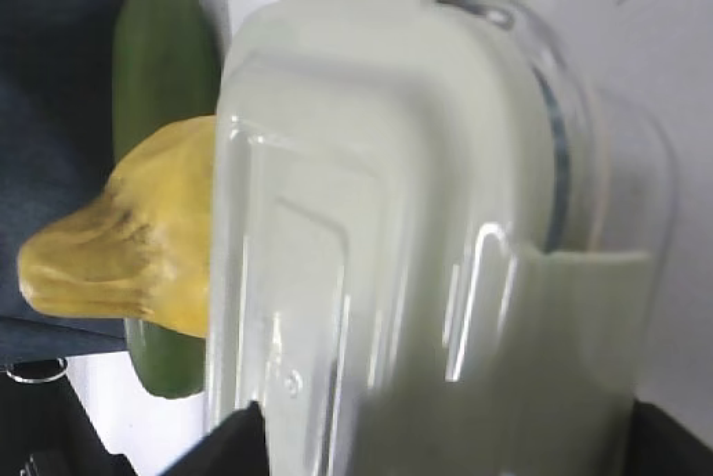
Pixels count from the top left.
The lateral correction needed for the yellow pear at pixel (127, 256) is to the left.
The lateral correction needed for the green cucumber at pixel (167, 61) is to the left.
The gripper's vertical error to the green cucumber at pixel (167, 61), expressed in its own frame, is 5 centimetres up.
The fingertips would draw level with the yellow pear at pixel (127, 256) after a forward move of 9 centimetres.
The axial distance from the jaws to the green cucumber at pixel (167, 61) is 19 centimetres.
